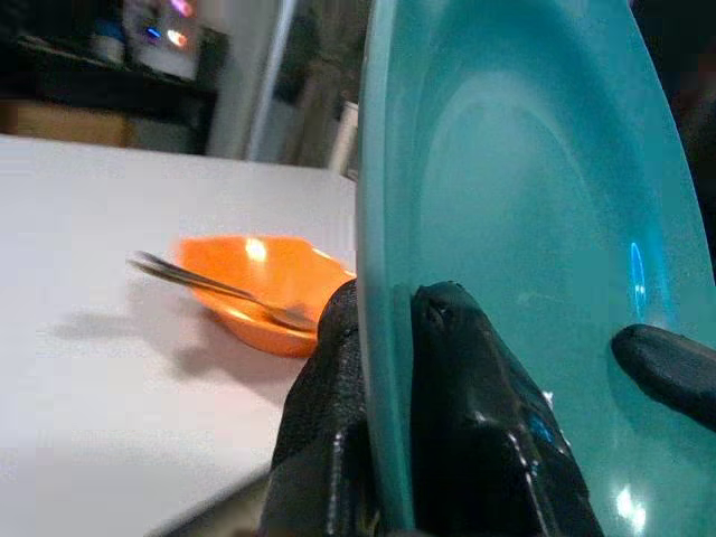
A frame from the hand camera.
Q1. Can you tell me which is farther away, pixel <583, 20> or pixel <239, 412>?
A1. pixel <239, 412>

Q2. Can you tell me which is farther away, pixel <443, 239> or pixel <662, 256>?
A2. pixel <662, 256>

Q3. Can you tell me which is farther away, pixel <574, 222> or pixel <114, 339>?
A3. pixel <114, 339>

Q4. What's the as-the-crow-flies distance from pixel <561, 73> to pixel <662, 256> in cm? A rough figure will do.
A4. 9

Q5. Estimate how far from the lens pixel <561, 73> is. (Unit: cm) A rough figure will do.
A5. 15

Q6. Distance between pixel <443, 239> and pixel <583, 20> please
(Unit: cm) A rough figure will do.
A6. 10

